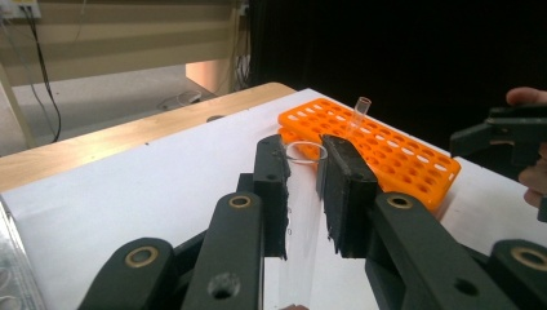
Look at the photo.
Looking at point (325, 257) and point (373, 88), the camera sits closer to point (325, 257).
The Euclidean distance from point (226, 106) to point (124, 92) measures 1730 mm.
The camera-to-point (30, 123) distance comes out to 1346 mm.
